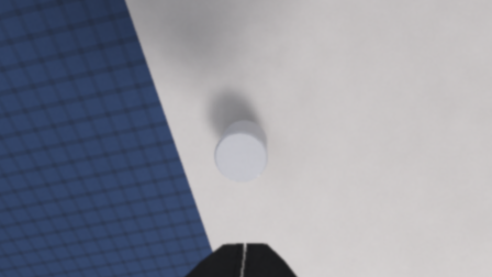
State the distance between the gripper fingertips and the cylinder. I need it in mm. 64
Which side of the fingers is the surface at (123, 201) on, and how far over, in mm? left by 101
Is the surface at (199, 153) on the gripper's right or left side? left
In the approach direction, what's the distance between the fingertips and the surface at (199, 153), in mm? 94
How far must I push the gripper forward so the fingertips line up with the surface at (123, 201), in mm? 94
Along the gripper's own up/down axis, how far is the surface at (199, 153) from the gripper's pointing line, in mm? up by 5
